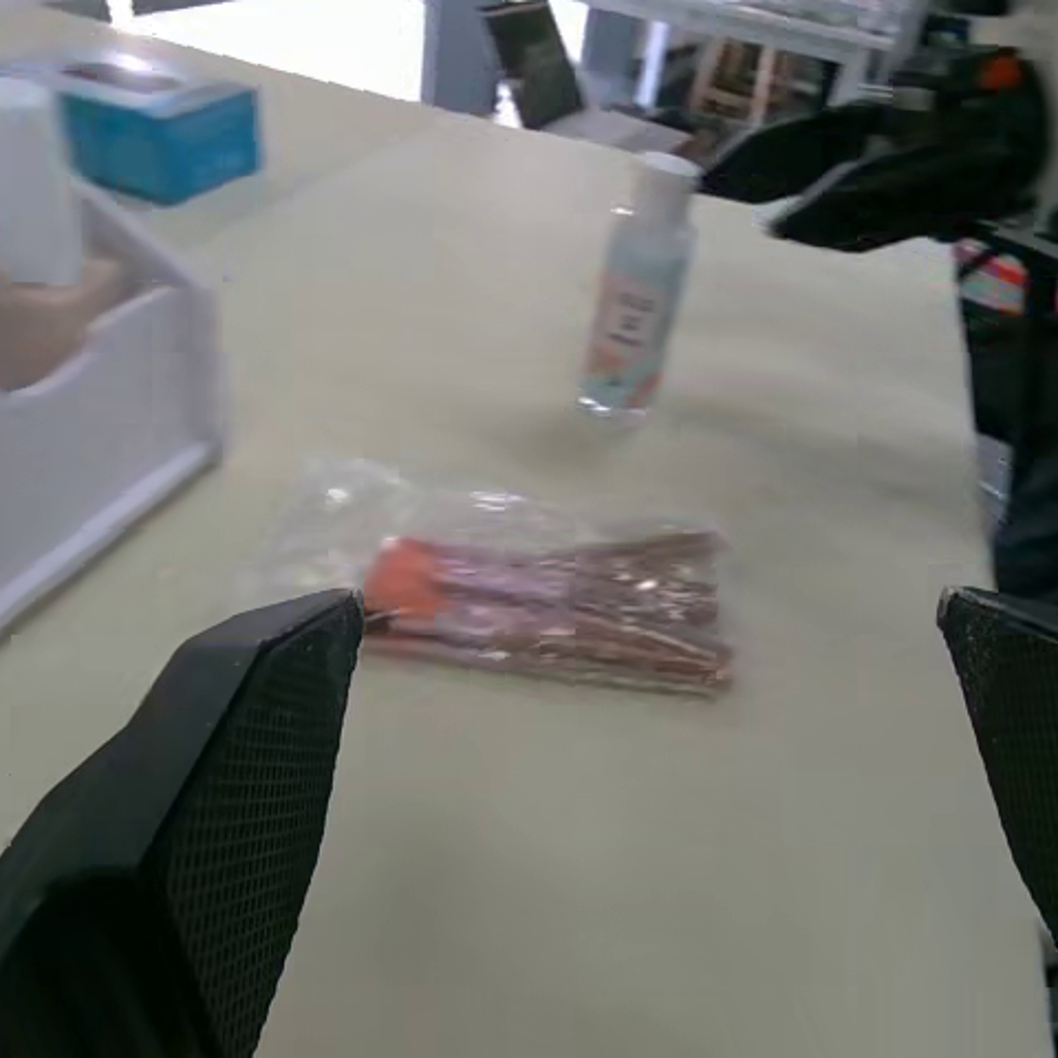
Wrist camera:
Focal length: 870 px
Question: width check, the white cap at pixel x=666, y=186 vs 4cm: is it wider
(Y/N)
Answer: N

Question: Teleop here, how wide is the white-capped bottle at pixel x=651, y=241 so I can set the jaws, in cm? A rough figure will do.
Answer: 3cm

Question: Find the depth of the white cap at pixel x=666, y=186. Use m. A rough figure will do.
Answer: 0.31m

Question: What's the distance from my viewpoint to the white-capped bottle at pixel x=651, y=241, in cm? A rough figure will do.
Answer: 32cm

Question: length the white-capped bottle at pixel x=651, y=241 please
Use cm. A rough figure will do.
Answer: 10cm

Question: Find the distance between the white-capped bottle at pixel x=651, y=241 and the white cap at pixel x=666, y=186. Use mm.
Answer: 20mm

